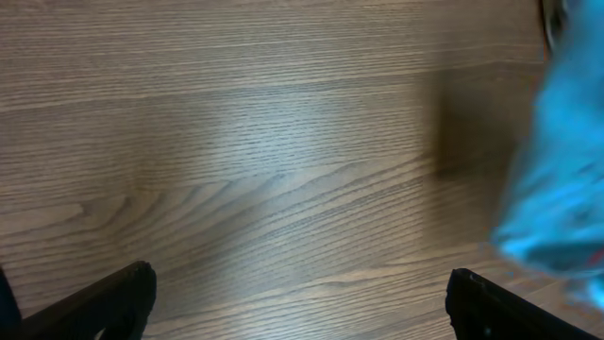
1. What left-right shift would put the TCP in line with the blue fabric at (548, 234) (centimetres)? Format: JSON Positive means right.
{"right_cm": 20.1}
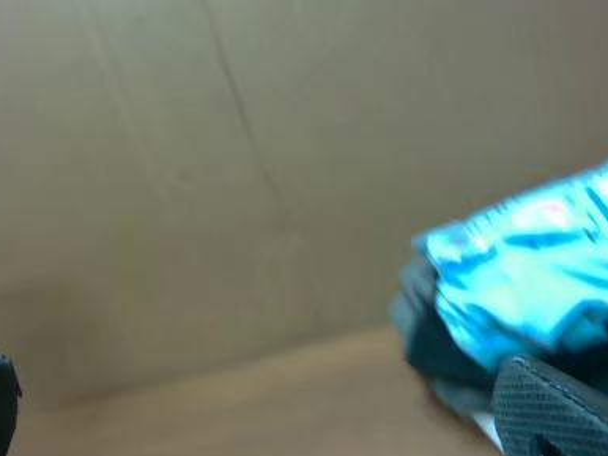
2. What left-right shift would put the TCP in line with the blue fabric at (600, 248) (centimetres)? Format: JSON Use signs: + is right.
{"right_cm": 24.9}
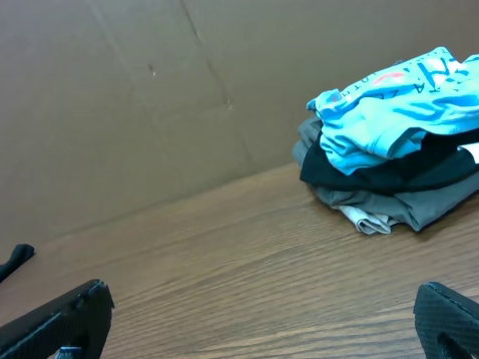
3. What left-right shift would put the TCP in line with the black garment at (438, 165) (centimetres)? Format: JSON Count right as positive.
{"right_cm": 18.7}
